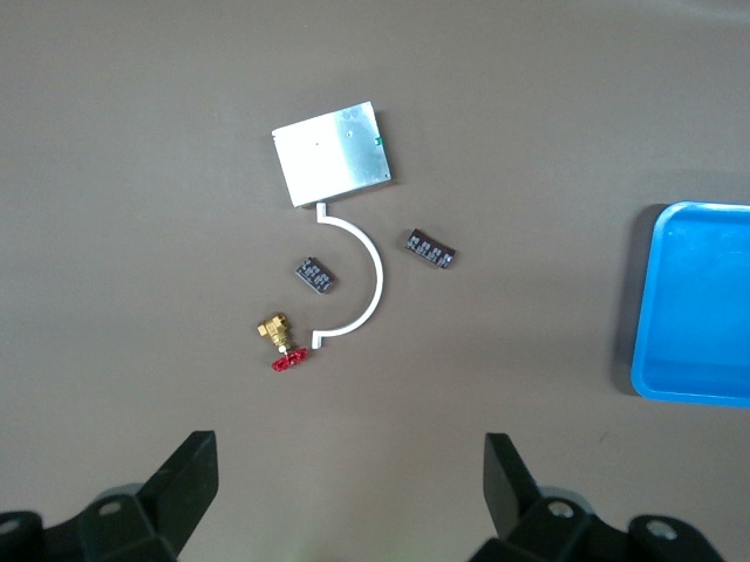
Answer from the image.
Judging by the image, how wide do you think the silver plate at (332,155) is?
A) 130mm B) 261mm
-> A
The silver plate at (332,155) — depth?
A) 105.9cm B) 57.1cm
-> B
